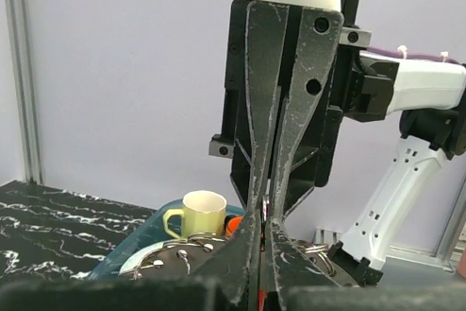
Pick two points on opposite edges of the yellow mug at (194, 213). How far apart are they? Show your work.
Real size ≈ 11.1 cm
Edges: (163, 216), (224, 211)
Size in pixels = sqrt((224 - 163)^2 + (216 - 211)^2) = 61 px
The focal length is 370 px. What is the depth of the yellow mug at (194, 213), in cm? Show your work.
Distance = focal length * real size / size in pixels = 370 * 11.1 / 61 = 67.3 cm
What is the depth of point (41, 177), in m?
0.933
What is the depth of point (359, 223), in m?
0.542
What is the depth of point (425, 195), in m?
0.822
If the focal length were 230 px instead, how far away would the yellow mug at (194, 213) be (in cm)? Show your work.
Distance = focal length * real size / size in pixels = 230 * 11.1 / 61 = 41.9 cm
